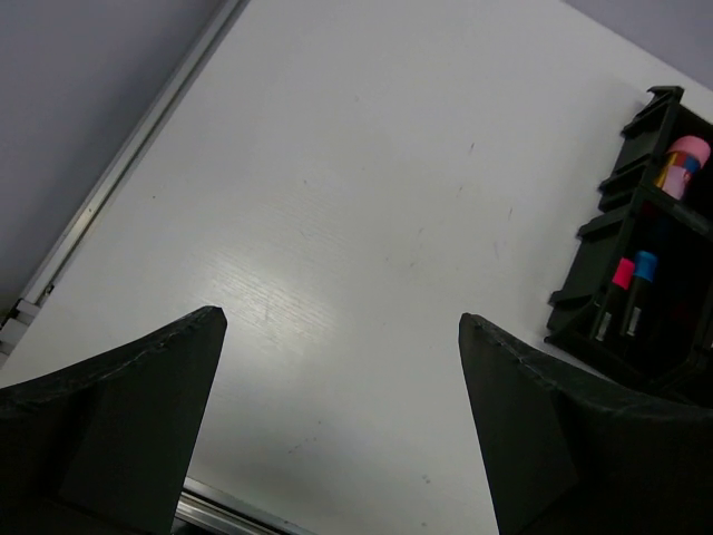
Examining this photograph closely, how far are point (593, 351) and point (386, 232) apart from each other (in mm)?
242

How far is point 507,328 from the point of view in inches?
18.39

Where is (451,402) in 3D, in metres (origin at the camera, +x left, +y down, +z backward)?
(-0.096, 0.133, -0.441)

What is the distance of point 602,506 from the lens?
67mm

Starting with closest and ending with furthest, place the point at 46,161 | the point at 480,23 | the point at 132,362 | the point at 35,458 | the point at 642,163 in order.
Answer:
the point at 35,458 < the point at 132,362 < the point at 46,161 < the point at 642,163 < the point at 480,23

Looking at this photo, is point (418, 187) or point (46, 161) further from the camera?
point (418, 187)

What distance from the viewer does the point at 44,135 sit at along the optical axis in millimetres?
354

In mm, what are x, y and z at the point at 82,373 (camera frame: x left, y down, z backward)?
(55, 21, -88)

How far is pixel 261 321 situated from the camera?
1.378ft

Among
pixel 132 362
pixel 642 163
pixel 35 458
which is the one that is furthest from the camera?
pixel 642 163

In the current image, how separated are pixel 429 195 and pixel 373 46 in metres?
0.188

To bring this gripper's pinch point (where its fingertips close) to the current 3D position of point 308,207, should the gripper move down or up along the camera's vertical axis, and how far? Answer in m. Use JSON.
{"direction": "up", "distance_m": 0.082}

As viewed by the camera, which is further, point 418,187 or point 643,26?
point 643,26

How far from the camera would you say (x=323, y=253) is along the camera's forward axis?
1.457 ft

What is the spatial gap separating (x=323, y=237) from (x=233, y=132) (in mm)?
144

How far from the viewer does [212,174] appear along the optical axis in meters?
0.438

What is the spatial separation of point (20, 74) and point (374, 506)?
0.454 meters

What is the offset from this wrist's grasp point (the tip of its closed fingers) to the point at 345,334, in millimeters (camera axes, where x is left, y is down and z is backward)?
(4, 46, -284)

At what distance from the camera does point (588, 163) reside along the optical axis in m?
0.528

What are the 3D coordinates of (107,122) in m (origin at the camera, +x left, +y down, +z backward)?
(0.241, -0.145, -0.420)

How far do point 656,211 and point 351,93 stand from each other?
1.136ft

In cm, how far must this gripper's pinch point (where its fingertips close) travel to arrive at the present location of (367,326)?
29.2

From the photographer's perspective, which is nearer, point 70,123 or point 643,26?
point 70,123

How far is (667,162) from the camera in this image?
1.690 ft

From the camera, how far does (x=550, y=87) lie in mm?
539

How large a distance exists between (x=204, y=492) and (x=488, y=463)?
34.7 centimetres

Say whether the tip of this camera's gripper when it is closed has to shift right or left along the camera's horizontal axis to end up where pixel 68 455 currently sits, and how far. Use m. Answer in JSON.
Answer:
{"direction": "left", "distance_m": 0.042}
